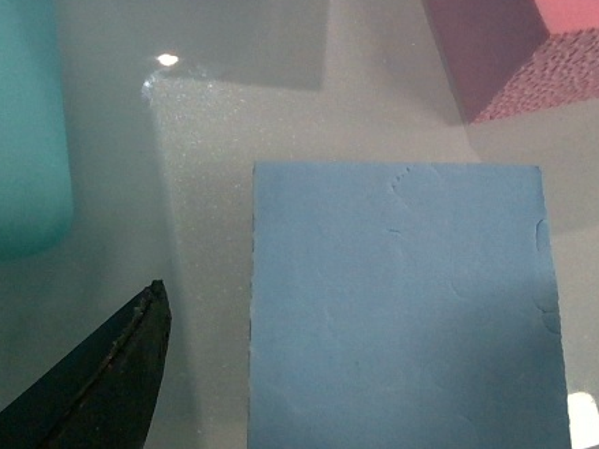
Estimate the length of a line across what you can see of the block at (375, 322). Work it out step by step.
Real span ~ 5.7 cm
Edges: (251, 322), (558, 322)
Span in the image = 558 - 251 = 307 px
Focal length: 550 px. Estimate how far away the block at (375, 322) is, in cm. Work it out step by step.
Depth = focal length * real span / span in the image = 550 * 5.7 / 307 = 10.2 cm
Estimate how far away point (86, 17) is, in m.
0.183
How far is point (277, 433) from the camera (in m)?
0.093
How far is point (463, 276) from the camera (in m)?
0.103
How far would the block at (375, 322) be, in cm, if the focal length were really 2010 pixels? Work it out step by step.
Depth = focal length * real span / span in the image = 2010 * 5.7 / 307 = 37.3 cm
